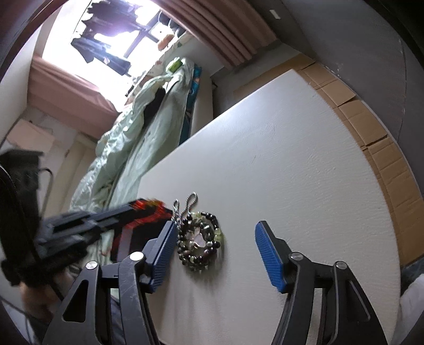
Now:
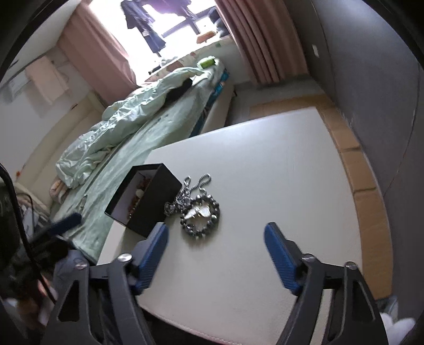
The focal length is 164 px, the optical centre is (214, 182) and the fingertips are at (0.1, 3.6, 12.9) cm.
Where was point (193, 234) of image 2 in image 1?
[195, 269]
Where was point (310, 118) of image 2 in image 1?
[291, 83]
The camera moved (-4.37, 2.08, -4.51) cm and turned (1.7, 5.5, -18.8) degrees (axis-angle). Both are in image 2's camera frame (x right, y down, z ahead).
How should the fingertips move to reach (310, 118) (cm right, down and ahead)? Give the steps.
Match in image 1: (291, 83)
Lens distortion: too large to triangulate
Depth ≈ 23.2 cm
Right of the camera ≈ 16.7 cm
Down from the camera ≈ -11.2 cm
Offset = (right, down, depth) − fingertips = (16.7, -11.2, 23.2) − (0.1, 3.6, 12.9) = (16.6, -14.8, 10.3) cm
Would closing now pinch that exact spot? no
